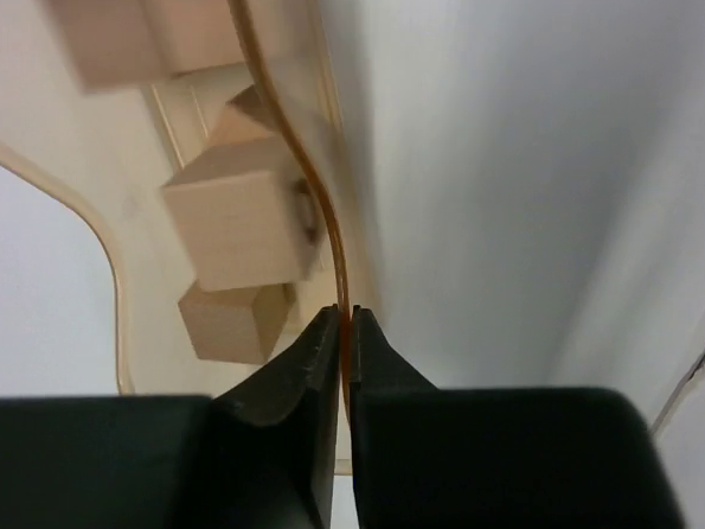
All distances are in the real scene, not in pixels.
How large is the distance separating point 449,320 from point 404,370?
0.10m

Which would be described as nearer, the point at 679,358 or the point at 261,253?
the point at 261,253

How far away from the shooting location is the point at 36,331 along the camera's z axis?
262 millimetres

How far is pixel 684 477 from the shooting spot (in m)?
0.20

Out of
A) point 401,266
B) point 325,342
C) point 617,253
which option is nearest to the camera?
point 325,342

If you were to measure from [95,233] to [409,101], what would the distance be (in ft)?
0.50

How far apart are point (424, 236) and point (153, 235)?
116mm

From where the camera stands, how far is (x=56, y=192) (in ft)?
0.66

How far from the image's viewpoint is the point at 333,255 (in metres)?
0.17

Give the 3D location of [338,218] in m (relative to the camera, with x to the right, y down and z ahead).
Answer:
(-0.005, -0.017, 0.173)

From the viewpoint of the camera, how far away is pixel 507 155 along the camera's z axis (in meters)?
0.15

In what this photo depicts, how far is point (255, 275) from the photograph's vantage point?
150 millimetres

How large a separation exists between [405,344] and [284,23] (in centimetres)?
13.1

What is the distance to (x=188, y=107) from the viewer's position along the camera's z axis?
6.45 inches

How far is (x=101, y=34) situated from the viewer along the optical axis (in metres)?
0.13

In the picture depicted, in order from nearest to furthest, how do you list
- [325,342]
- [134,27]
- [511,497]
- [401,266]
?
[511,497] → [325,342] → [134,27] → [401,266]

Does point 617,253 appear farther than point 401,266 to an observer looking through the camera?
No

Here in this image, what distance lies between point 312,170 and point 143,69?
59 millimetres

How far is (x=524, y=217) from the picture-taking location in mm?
156

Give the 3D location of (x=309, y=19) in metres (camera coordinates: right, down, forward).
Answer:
(-0.013, -0.074, 0.139)

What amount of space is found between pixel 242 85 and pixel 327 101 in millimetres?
30

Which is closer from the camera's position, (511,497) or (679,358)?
(511,497)

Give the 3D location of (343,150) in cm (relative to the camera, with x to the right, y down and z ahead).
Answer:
(-0.3, -3.9, 16.0)
